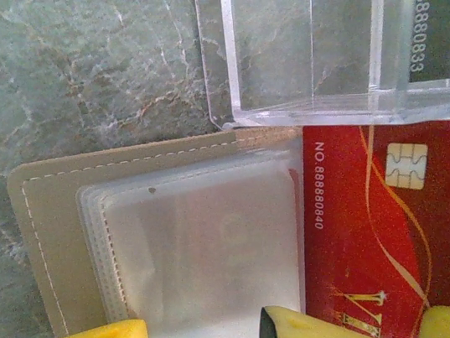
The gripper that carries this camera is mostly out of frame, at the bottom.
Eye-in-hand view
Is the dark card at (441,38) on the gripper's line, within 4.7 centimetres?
nope
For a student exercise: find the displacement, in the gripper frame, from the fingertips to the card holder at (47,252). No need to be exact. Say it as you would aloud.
four centimetres left, two centimetres up, zero centimetres forward
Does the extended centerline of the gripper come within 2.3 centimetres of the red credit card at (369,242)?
nope
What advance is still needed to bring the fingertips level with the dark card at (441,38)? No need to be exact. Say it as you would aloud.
two centimetres
